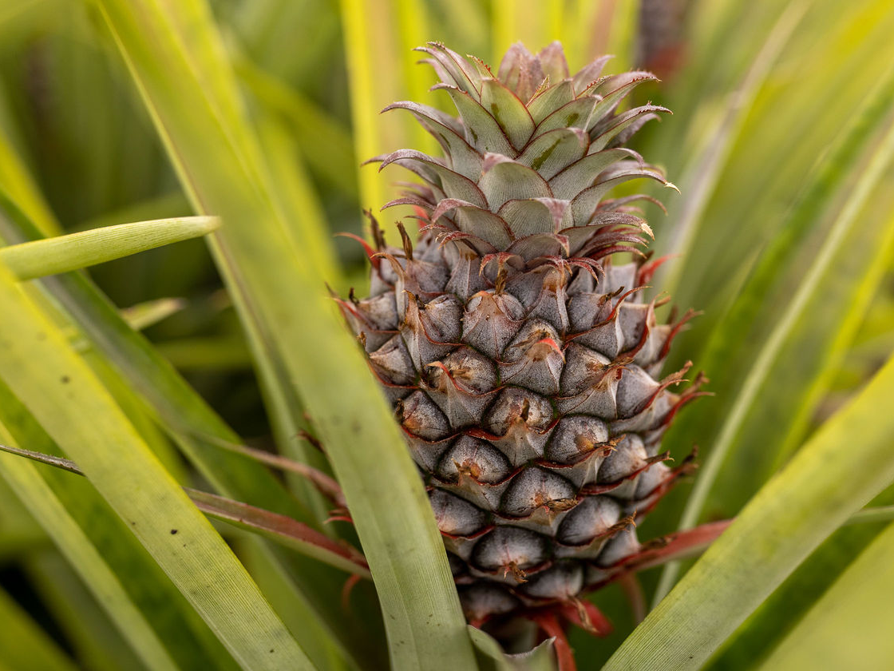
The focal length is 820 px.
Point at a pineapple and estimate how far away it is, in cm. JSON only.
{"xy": [525, 331], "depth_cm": 24.1}
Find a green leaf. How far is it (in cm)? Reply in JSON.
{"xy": [233, 515], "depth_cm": 23.7}
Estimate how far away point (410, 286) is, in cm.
25.5
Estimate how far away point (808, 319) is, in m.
0.323
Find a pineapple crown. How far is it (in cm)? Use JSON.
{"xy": [530, 157], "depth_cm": 25.4}
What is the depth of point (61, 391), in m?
0.173
